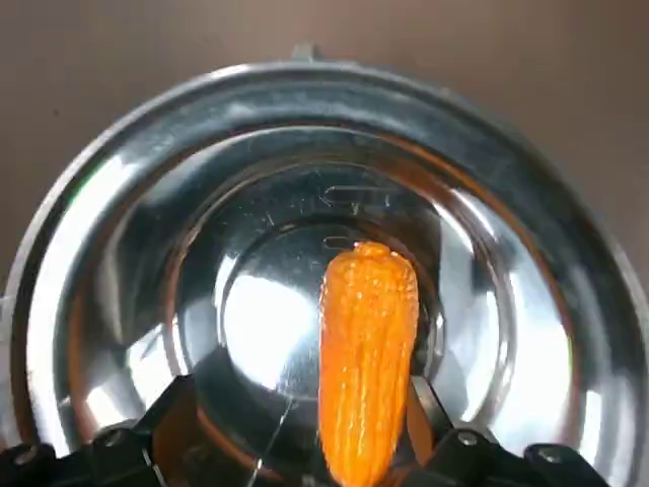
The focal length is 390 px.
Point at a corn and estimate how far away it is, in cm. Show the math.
Position in the image: (368, 298)
Edge pixels: (320, 363), (408, 365)
Apparent size = sqrt((408 - 320)^2 + (365 - 363)^2) = 88 px
Actual size: about 3.6 cm
Depth = focal length * actual size / apparent size = 390 * 3.6 / 88 = 16.0 cm
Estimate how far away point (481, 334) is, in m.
0.204
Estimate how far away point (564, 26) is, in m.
0.243
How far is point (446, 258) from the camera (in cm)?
20.9
